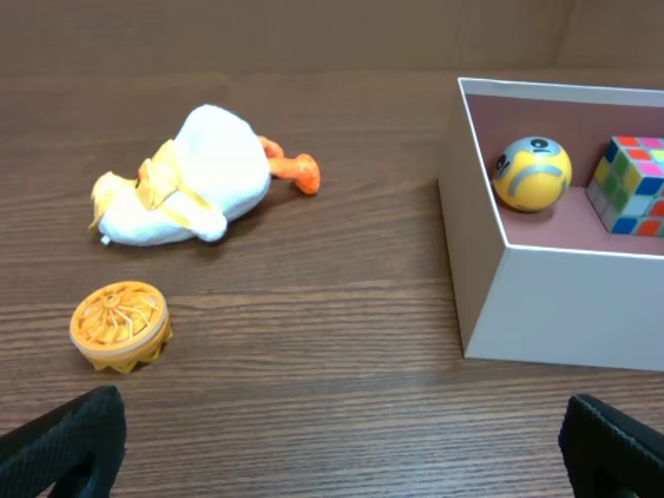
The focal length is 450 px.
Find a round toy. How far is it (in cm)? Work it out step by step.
Pixel: (533, 166)
Edge pixels: (531, 137), (531, 210)
Apparent size = 210 - 137 = 73 px
Physical size ≈ 5.6 cm
Distance from the camera = focal length × physical size / apparent size = 450 × 5.6 / 73 = 34.5 cm
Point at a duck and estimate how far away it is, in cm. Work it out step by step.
Pixel: (198, 186)
Edge pixels: (175, 137), (222, 236)
Apparent size = √((222 - 175)² + (236 - 137)²) = 110 px
Physical size ≈ 7.6 cm
Distance from the camera = focal length × physical size / apparent size = 450 × 7.6 / 110 = 31.1 cm
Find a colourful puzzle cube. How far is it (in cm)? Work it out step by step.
Pixel: (653, 184)
Edge pixels: (650, 234), (655, 138)
Apparent size = √((655 - 650)² + (234 - 138)²) = 96 px
Physical size ≈ 7.5 cm
Distance from the camera = focal length × physical size / apparent size = 450 × 7.5 / 96 = 35.2 cm
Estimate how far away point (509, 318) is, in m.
0.241
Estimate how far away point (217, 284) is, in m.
0.305
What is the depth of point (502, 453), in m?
0.228
